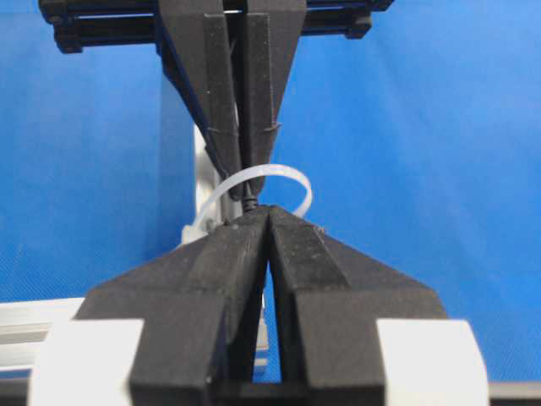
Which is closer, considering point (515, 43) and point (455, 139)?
point (455, 139)

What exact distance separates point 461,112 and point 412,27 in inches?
3.35

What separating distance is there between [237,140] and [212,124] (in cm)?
1.1

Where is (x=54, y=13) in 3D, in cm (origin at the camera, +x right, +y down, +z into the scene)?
(-7.8, -7.0, 20.2)

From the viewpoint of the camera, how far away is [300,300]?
0.072 metres

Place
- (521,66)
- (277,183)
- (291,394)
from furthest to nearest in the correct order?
(521,66), (277,183), (291,394)

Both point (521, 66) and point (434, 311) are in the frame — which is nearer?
point (434, 311)

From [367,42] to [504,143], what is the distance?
115 millimetres

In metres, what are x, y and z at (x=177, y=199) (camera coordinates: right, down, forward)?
(-0.045, 0.000, 0.289)

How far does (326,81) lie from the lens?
1.133 ft

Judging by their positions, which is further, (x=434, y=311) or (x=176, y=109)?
(x=176, y=109)

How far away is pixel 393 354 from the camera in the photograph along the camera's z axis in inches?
2.48

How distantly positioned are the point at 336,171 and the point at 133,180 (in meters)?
0.112

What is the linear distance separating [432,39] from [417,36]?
0.41 inches

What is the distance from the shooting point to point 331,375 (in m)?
0.060

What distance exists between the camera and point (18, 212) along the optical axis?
0.280 m

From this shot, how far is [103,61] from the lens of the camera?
35.1 centimetres

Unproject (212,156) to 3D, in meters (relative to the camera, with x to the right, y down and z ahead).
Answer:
(-0.019, -0.017, 0.214)

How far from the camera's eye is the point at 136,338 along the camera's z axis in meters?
0.065

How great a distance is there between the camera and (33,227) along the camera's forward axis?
0.903 ft

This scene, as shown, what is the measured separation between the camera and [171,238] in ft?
0.898

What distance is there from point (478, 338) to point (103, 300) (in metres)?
0.216

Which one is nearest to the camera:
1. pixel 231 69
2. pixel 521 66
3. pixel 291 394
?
pixel 291 394
